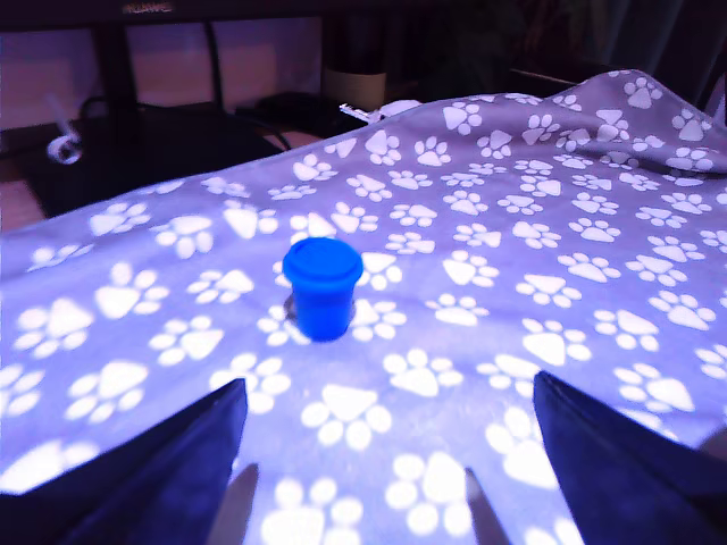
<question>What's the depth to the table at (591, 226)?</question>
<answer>36 centimetres</answer>
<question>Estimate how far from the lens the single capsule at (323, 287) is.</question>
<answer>22 centimetres</answer>
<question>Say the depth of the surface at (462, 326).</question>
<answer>26 centimetres</answer>
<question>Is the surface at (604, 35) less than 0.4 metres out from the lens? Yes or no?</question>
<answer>no</answer>
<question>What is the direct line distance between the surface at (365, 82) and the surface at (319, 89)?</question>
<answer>9 centimetres</answer>
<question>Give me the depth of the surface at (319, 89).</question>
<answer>58 centimetres</answer>
